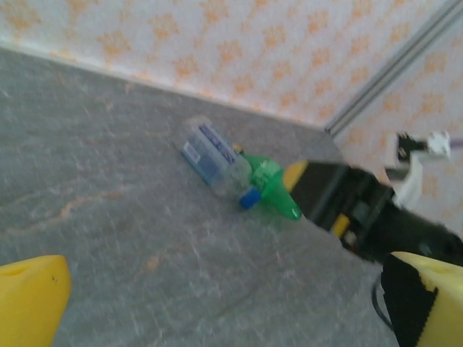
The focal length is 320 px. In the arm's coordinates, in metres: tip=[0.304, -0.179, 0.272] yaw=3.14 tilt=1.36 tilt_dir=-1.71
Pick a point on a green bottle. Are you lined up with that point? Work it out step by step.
Green bottle: at (267, 172)
Where the gripper would land if it went straight down: below the image
Offset right in the image ≈ 0.193 m
Offset up in the image ≈ 0.315 m
Image right, in the arm's axes = (cos(yaw), sin(yaw)) = (cos(3.14), sin(3.14)) = (-1.000, 0.002)
Image up, in the arm's axes = (-sin(yaw), cos(yaw)) = (-0.002, -1.000)
Move = offset right · image right + offset up · image up = 0.193 · (-1.000, 0.002) + 0.315 · (-0.002, -1.000) = (-0.194, -0.315) m
Goal = tip + move = (0.304, -0.179) + (-0.194, -0.315) = (0.110, -0.494) m
Length of the move = √((-0.194)² + (-0.315)²) = 0.370 m
Lined up (within 0.02 m)? 0.370 ≥ 0.02, so no
